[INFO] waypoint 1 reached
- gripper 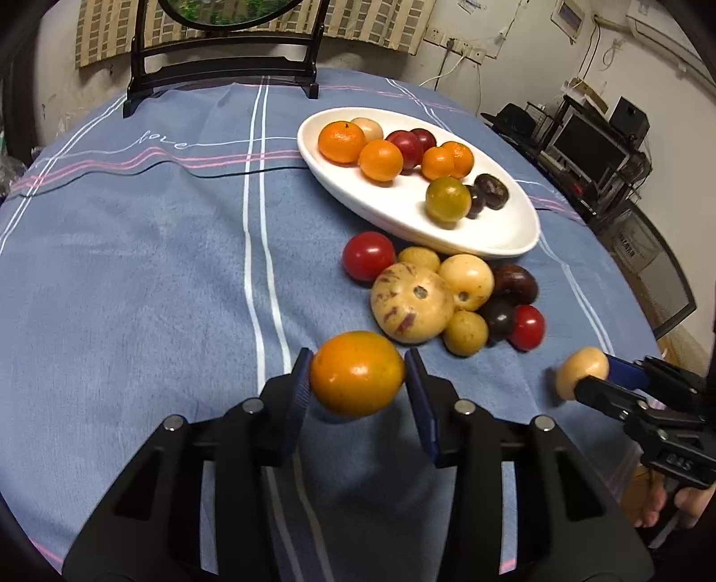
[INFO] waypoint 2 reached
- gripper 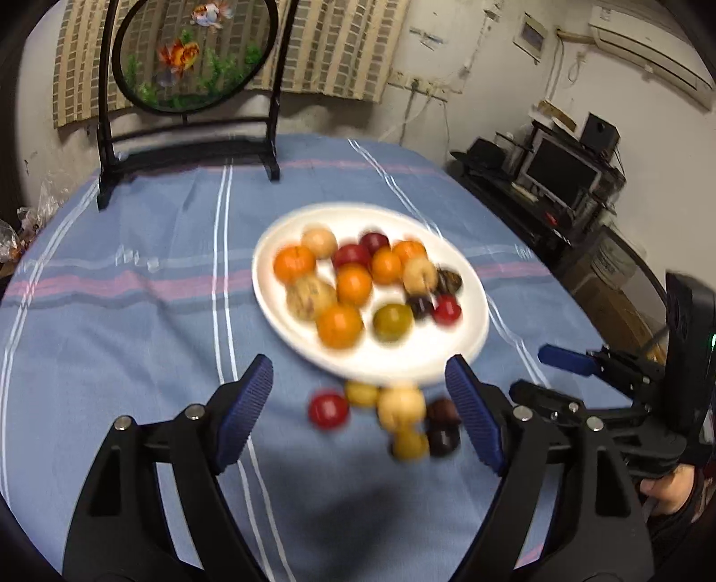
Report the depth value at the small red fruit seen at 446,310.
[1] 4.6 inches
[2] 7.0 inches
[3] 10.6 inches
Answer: 3
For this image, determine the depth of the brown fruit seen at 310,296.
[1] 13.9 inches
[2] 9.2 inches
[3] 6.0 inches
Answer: 2
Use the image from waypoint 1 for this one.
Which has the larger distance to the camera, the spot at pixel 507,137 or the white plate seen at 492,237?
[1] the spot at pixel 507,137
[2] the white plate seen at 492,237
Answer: 1
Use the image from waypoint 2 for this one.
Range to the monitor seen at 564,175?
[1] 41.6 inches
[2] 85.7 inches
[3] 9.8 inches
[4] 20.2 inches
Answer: 1
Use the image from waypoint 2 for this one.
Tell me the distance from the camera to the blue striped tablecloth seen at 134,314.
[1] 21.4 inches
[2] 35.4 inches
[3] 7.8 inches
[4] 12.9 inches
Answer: 3
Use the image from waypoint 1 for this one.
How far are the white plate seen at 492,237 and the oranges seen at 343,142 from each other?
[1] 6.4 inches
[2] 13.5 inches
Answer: 1
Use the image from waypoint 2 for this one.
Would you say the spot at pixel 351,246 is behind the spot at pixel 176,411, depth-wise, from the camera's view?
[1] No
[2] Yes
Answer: 2
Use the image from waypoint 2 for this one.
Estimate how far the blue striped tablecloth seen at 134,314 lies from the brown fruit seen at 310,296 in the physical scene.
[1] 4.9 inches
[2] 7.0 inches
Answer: 2
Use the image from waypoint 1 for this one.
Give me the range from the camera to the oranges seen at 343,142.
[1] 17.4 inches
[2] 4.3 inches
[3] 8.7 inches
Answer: 3
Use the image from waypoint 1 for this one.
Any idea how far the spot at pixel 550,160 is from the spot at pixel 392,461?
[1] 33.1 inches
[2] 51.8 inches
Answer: 2
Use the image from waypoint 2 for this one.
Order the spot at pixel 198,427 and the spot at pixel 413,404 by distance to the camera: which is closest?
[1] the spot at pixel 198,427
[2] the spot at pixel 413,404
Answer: 1
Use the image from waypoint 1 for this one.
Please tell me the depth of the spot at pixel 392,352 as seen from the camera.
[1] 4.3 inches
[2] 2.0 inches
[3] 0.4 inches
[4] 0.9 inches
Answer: 1
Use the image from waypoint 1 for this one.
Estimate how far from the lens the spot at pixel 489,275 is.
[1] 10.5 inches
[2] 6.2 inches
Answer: 2
